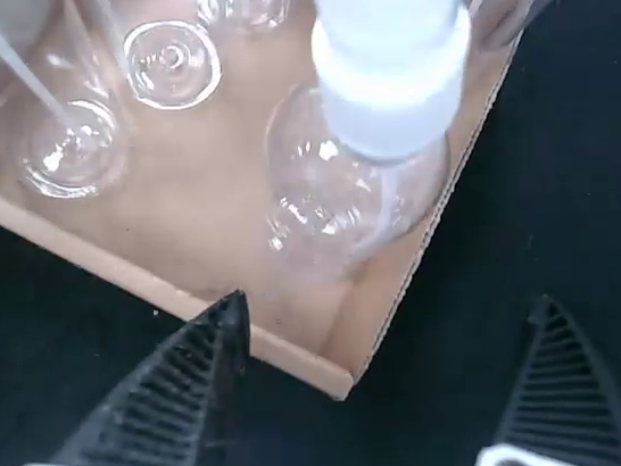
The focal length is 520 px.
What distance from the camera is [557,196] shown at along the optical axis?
0.680 feet

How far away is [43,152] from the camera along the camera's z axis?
0.184 m

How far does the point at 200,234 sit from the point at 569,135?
6.06 inches

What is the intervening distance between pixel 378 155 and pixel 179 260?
111 mm

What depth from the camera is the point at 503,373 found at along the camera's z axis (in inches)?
7.44

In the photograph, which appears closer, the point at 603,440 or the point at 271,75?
the point at 603,440

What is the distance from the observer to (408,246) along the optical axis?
15.7 centimetres

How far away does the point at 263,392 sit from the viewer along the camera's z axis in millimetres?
178

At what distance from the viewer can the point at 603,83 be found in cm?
22.1

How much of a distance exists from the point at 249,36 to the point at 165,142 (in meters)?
0.055

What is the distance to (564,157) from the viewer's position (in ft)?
0.693

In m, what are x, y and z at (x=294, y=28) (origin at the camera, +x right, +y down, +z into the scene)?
(-0.007, -0.082, 0.209)

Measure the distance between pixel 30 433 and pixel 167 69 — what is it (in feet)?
0.444

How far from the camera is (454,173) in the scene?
16.3 centimetres

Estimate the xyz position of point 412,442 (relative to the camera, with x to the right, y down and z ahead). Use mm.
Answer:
(36, 73, 180)

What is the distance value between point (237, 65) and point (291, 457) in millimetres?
146

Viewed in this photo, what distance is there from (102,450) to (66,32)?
0.541 ft

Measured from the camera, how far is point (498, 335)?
192mm

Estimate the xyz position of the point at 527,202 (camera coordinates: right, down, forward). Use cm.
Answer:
(8.6, -1.2, 20.5)

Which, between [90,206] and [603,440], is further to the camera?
[90,206]

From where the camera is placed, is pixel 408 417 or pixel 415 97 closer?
pixel 415 97
